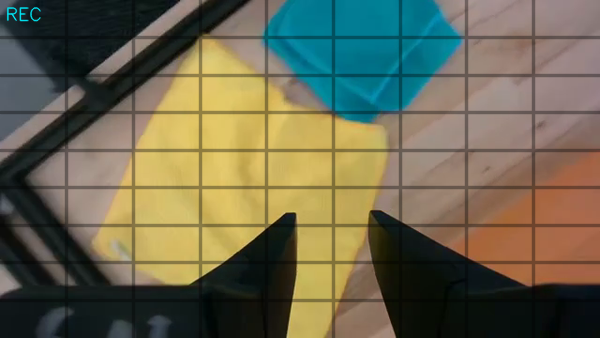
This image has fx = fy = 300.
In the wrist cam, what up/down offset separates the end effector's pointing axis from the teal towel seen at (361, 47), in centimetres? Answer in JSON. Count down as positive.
{"down_cm": -7.0}
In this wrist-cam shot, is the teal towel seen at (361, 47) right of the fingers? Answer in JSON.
{"result": true}
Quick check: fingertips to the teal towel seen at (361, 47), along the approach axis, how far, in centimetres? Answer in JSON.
{"result_cm": 24.9}
